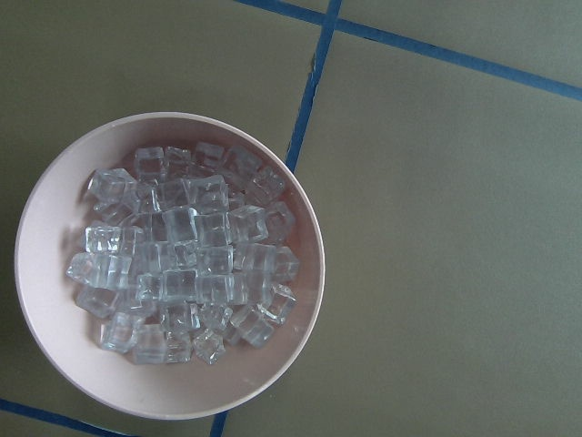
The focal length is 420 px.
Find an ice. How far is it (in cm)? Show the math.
Pixel: (209, 348)
Opposite edges: (199, 335), (219, 357)
Span in the image = sqrt((219 - 199)^2 + (357 - 335)^2) = 30 px
True span: about 2.4 cm
Depth = focal length * true span / span in the image = 420 * 2.4 / 30 = 33.6 cm
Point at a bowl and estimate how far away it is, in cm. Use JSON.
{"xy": [195, 389], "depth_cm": 31.0}
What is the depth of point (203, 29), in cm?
35.7
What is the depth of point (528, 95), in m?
0.36
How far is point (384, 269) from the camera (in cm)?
37.1
